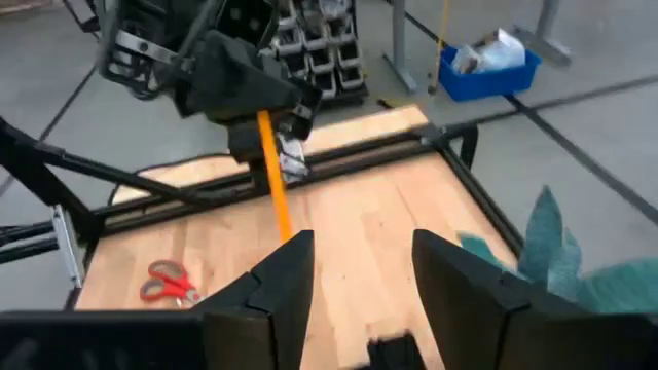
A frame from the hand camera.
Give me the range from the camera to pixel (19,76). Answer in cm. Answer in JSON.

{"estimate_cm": 354}

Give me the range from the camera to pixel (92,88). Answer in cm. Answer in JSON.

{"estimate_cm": 314}

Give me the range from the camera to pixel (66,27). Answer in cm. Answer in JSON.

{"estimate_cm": 456}

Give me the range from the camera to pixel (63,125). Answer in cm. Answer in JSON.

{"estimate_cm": 271}

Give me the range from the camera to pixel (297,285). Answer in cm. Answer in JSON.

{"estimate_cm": 8}

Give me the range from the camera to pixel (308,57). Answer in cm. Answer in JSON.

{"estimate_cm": 209}

